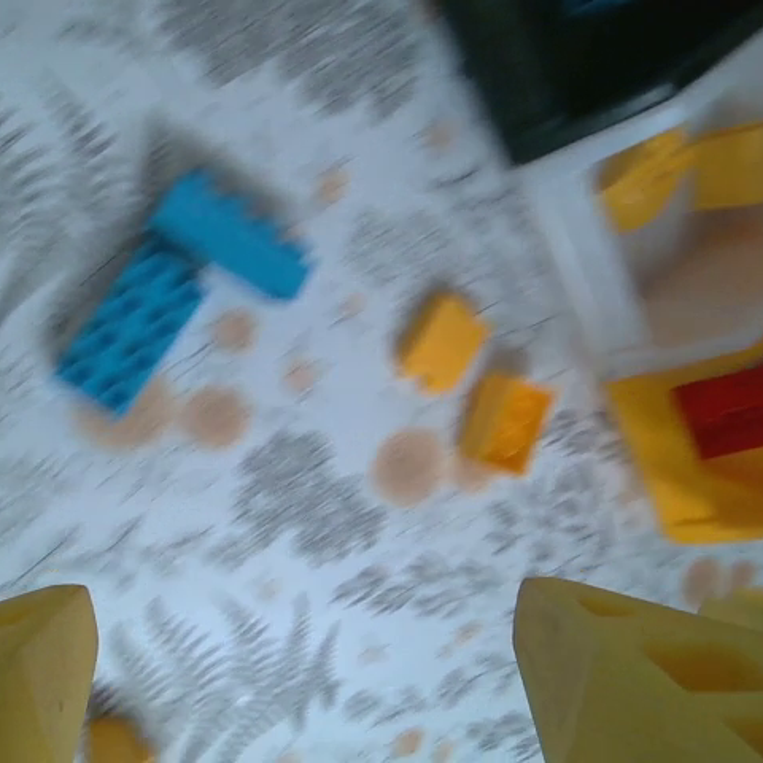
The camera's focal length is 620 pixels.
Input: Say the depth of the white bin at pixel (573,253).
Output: 29.2cm from the camera.
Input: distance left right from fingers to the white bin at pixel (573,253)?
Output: 13.0cm right to line up with the white bin at pixel (573,253).
